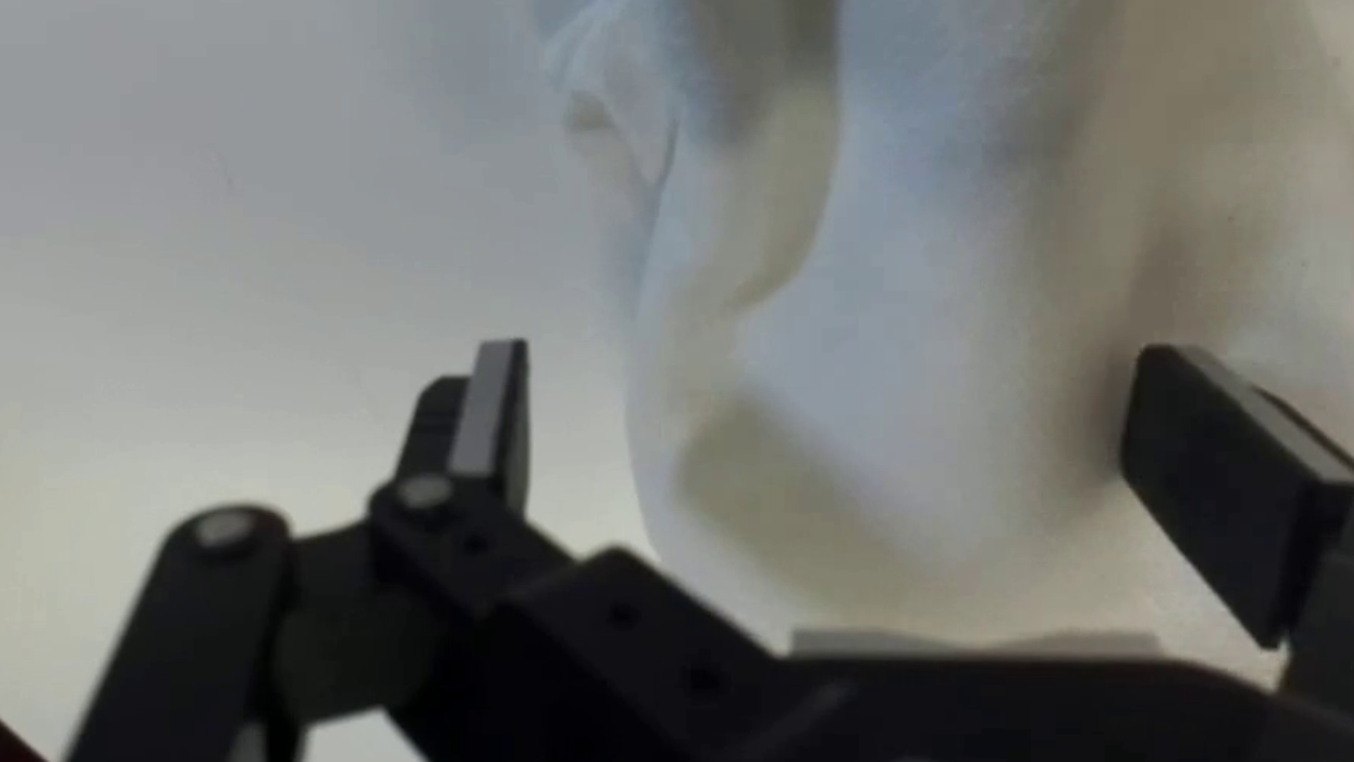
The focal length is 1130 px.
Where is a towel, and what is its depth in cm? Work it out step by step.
Position in the image: (957, 125)
Edge pixels: (626, 330), (1311, 25)
Size in the image = √((1311 - 626)² + (330 - 25)²) = 750 px
Physical size ≈ 11.5 cm
Depth = focal length · physical size / size in the image = 1130 · 11.5 / 750 = 17.3 cm
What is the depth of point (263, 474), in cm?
23.2
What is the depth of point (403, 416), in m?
0.223
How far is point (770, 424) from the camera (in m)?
0.180
